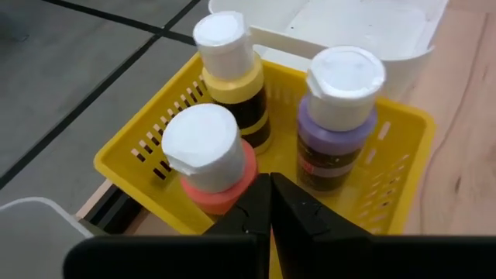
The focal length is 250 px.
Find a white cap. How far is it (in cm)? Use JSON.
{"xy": [202, 148], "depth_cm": 8.1}
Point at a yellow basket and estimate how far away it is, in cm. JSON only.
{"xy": [373, 201], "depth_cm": 14.6}
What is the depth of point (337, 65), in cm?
9.0
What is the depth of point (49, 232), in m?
0.127
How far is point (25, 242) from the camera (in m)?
0.120
